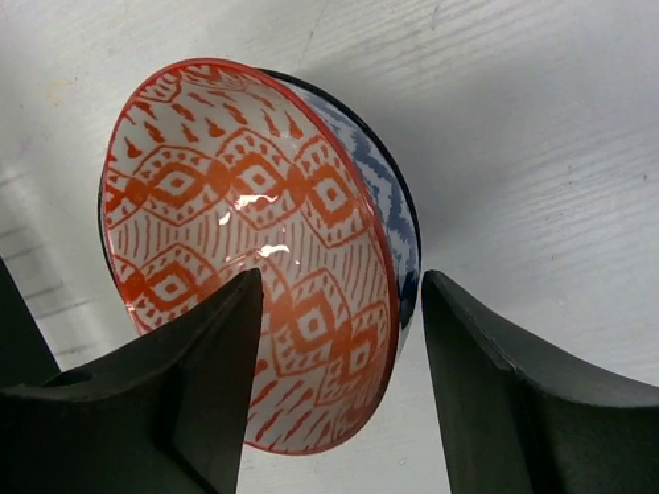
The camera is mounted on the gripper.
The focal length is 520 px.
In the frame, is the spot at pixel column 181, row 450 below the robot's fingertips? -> Yes.
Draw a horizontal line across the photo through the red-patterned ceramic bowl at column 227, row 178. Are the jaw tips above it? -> No.
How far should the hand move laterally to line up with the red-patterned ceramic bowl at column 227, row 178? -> 42 mm left.
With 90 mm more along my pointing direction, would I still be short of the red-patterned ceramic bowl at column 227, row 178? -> No.
